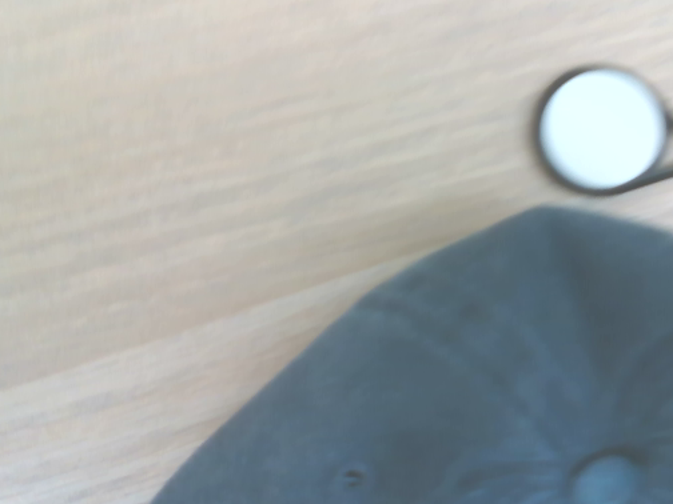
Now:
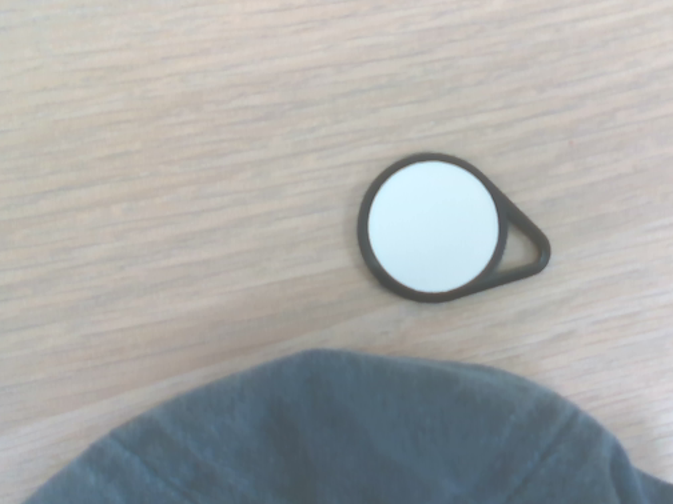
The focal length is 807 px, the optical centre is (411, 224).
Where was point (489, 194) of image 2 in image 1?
[651, 98]
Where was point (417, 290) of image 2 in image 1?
[588, 186]
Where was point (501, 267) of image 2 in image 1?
[663, 164]
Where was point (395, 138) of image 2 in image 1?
[562, 53]
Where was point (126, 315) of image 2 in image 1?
[335, 213]
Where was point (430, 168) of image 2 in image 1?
[596, 77]
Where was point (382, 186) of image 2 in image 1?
[553, 94]
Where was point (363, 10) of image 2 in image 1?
out of view
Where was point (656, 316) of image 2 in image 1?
out of view
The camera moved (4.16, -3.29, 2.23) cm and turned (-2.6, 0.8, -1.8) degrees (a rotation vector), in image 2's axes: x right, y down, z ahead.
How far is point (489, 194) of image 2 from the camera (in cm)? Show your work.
Same point in image 1: (651, 98)
Lens distortion: small
Without the rotation = (651, 98) rotated by (2.6, -0.8, 1.8) degrees = (645, 68)
Disparity in x = 645 - 489 = 156 px
Pixels from centre = 645 - 411 = 234 px
Depth = (focal length * move right - pixels from centre * move ahead) / disparity = (807 * 4.16 - 234 * 2.23) / 156 = (3357.12 - 521.82) / 156 = 2835.3 / 156 = 18.2 cm
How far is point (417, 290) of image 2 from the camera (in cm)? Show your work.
Same point in image 1: (588, 186)
Lens distortion: small
Without the rotation = (588, 186) rotated by (2.6, -0.8, 1.8) degrees = (578, 155)
Disparity in x = 578 - 417 = 161 px
Pixels from centre = 578 - 411 = 167 px
Depth = (focal length * move right - pixels from centre * move ahead) / disparity = (807 * 4.16 - 167 * 2.23) / 161 = (3357.12 - 372.41) / 161 = 2984.71 / 161 = 18.5 cm
